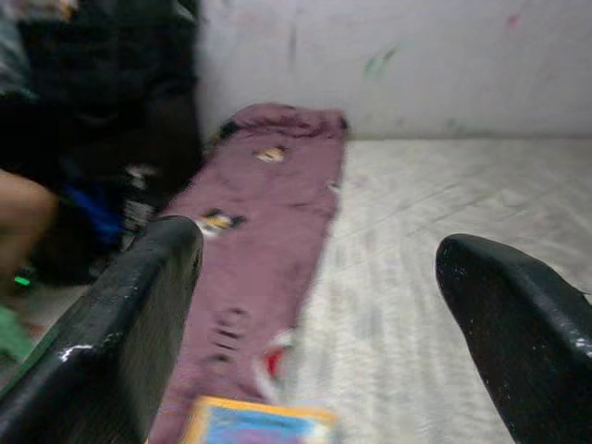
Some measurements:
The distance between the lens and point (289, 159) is 1.21 metres.
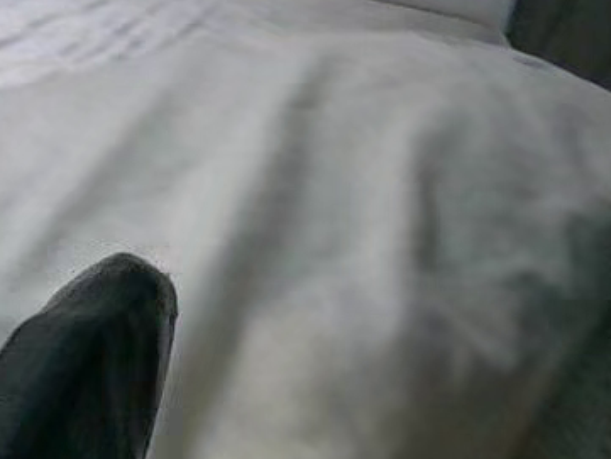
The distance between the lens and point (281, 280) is 0.22 metres.
